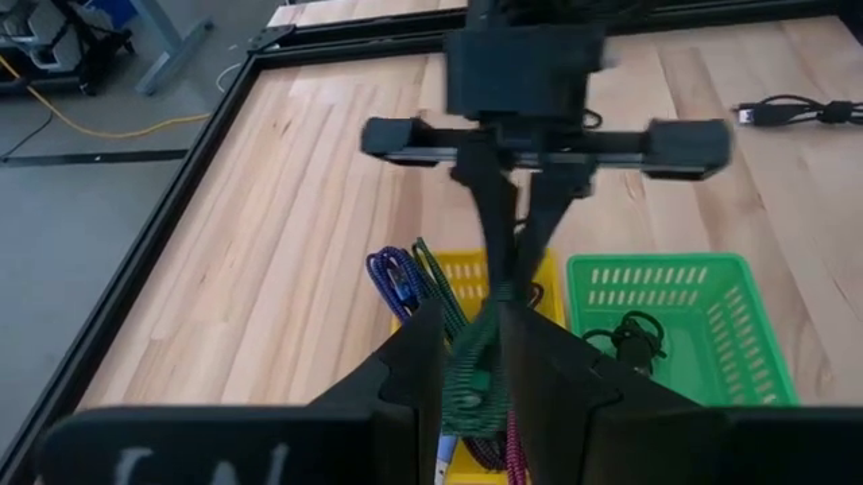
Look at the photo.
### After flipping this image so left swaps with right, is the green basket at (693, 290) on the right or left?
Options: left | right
left

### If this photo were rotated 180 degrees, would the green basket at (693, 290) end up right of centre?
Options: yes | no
no

